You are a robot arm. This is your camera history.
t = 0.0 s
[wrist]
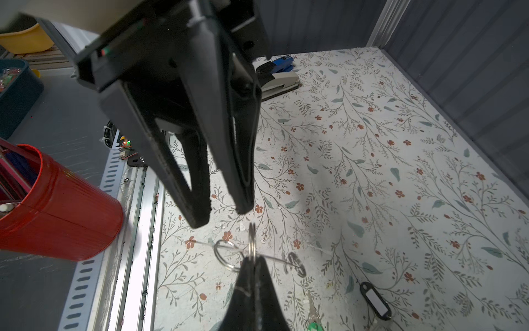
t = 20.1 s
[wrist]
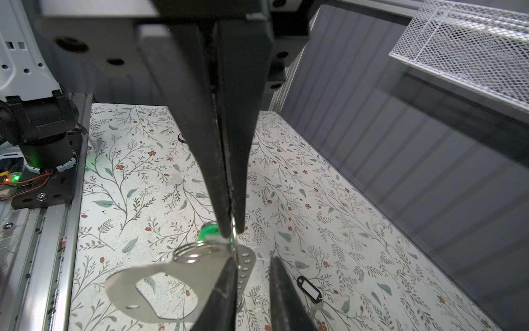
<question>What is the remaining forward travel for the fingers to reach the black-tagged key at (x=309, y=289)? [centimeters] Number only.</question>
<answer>14.0</answer>
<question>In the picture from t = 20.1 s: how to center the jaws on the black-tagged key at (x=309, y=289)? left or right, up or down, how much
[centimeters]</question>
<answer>10.2 to the right / 25.8 down</answer>
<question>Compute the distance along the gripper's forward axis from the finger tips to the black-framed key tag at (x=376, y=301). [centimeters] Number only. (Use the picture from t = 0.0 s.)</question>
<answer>9.8</answer>
